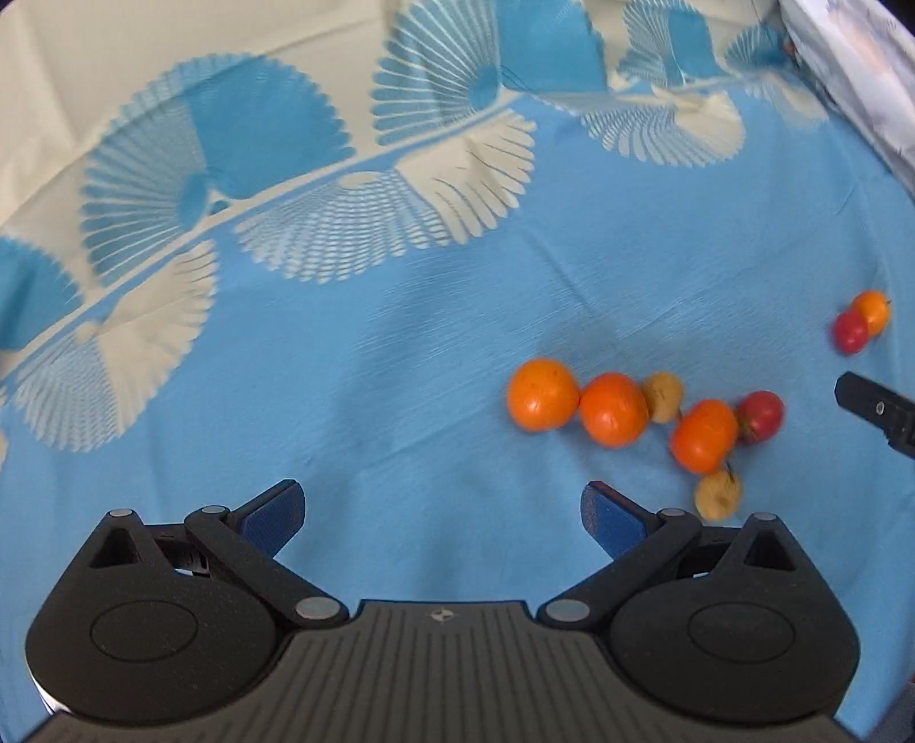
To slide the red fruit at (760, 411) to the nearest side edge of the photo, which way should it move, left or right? right
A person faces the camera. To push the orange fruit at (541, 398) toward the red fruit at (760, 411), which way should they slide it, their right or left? left
